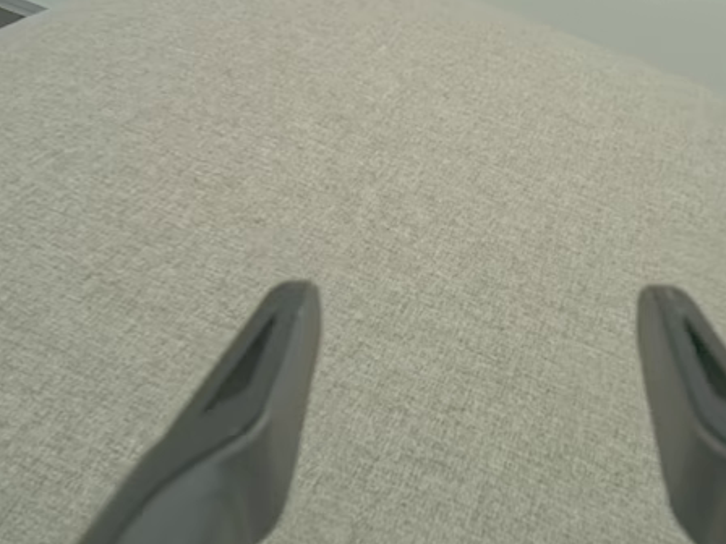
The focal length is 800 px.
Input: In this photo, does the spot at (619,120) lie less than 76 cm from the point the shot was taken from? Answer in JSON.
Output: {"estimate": true}
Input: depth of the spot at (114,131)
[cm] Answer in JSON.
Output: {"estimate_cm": 30.5}
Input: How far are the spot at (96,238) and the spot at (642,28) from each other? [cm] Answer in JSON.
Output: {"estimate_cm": 65.2}
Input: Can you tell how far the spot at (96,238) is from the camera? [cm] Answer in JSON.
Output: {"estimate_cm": 25.9}
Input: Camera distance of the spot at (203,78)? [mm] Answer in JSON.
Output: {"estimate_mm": 345}
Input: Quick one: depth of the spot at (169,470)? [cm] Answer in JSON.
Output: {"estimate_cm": 7.7}
